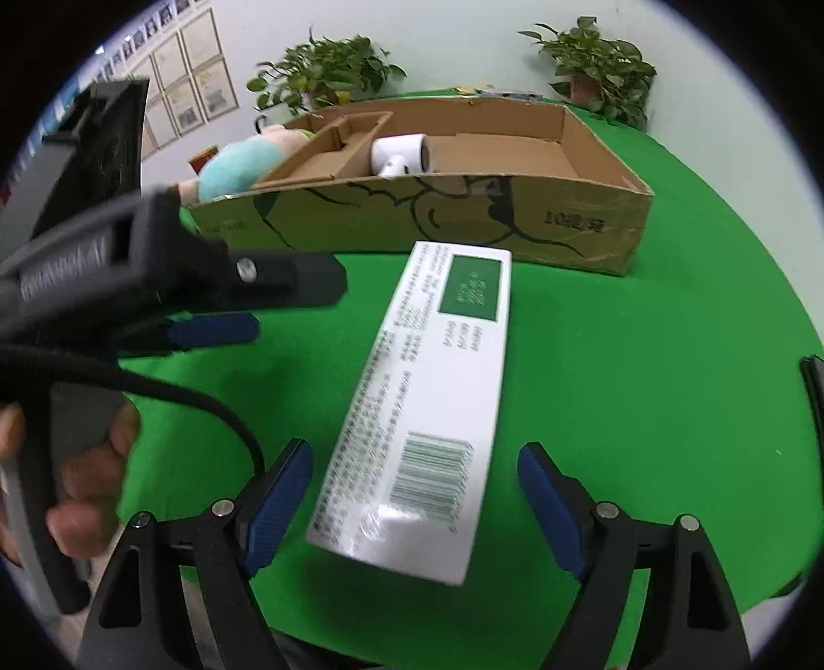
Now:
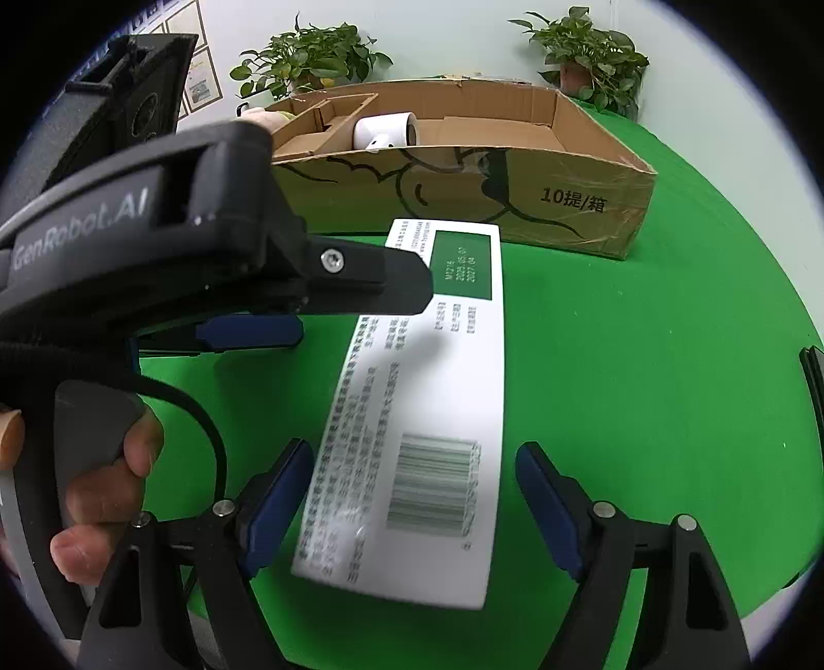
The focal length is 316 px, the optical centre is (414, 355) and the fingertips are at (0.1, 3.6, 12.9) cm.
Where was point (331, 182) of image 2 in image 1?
[353, 206]
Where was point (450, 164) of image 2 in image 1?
[459, 190]
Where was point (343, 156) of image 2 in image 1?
[362, 182]
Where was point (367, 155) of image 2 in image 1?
[384, 182]
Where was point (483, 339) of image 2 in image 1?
[485, 355]
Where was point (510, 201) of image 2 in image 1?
[515, 224]
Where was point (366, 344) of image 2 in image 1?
[384, 354]
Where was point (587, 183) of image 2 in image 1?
[587, 205]
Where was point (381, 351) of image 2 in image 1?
[397, 361]
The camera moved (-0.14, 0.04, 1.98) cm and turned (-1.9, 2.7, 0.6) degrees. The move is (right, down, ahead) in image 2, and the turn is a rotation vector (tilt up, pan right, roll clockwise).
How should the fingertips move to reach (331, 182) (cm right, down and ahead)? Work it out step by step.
In image 1: (353, 206)
Lens distortion: too large to triangulate
Depth ≈ 18.6 cm
Right of the camera ≈ -5.6 cm
Down from the camera ≈ -11.7 cm
From the fingertips = (right, down, depth) − fingertips = (-5.6, -11.7, 18.6) − (0.1, 3.6, 12.9) = (-5.7, -15.3, 5.7) cm
Between the fingers? no
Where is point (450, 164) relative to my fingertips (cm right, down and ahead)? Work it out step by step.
In image 1: (459, 190)
Lens distortion: too large to triangulate
Depth ≈ 16.7 cm
Right of the camera ≈ 2.2 cm
Down from the camera ≈ -11.7 cm
From the fingertips = (right, down, depth) − fingertips = (2.2, -11.7, 16.7) − (0.1, 3.6, 12.9) = (2.1, -15.3, 3.8) cm
Between the fingers? no
